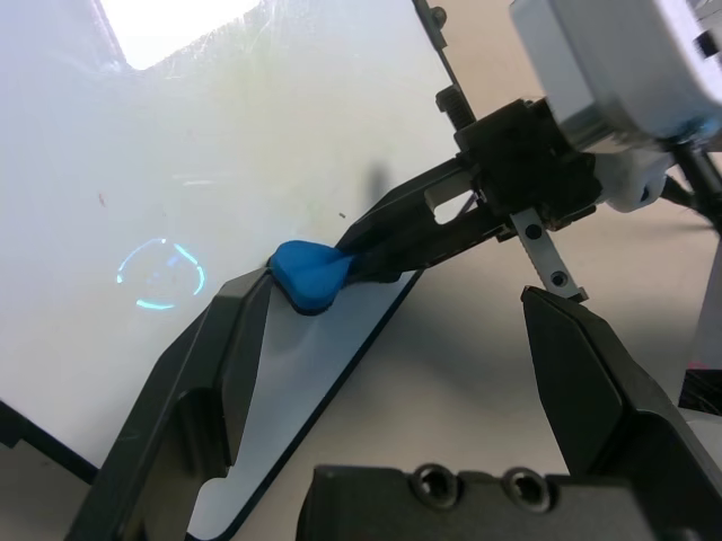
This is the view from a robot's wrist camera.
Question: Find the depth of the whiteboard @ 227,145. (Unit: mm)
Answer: 214mm.

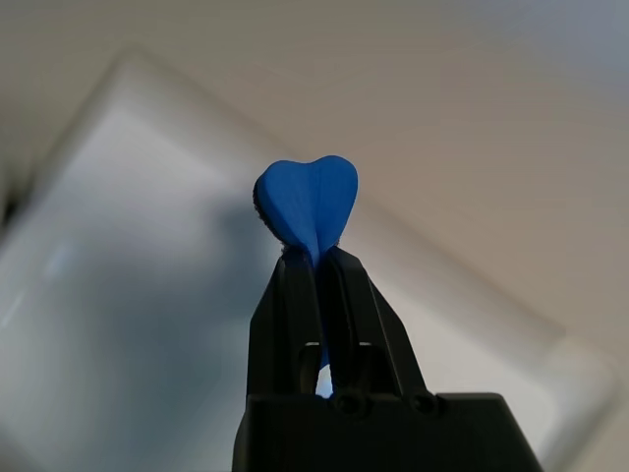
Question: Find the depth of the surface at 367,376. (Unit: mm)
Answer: 88mm.

